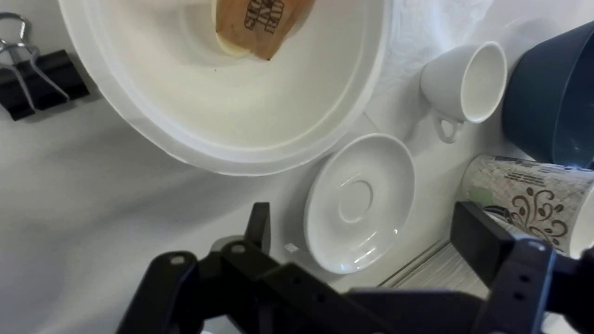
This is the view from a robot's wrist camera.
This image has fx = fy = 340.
farther target (point (129, 214), the white saucer at (359, 204))	the white saucer at (359, 204)
lens-to-point (145, 246) distance	8.0 inches
measured depth of point (429, 161)	13.6 inches
